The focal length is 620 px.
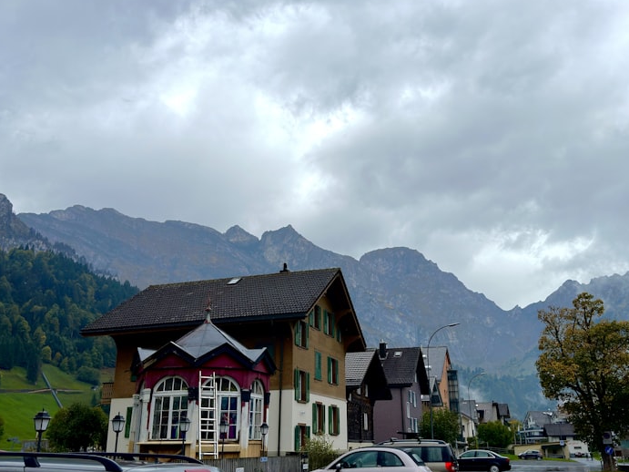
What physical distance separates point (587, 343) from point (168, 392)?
2530 centimetres

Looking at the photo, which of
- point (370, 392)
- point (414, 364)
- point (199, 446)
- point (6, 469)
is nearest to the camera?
point (6, 469)

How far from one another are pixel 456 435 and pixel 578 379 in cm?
3005

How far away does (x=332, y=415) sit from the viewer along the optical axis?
3505 centimetres

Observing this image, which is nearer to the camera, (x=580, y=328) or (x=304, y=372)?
(x=304, y=372)

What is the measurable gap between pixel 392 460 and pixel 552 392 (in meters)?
24.5

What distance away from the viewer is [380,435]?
5866 centimetres

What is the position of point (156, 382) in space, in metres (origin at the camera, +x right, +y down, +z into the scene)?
(-6.21, 5.76, 24.97)

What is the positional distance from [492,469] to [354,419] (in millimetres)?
9469

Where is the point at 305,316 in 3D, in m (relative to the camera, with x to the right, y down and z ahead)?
(-0.41, 3.83, 29.62)

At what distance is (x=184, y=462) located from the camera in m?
6.56

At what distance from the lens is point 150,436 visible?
80.7 feet

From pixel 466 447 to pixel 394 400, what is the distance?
80.6 ft

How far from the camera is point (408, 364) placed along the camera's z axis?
199ft

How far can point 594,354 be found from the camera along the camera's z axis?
120 feet

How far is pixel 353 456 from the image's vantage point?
16.7 metres

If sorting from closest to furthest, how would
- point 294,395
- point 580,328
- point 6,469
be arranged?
point 6,469 → point 294,395 → point 580,328

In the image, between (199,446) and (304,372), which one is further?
(304,372)

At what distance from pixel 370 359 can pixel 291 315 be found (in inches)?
730

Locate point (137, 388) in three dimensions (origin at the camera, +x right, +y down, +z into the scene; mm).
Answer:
(-7705, 6695, 27842)

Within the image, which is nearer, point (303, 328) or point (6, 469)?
point (6, 469)

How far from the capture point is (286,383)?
29.6 meters

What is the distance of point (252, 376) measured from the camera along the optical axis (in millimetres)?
25381
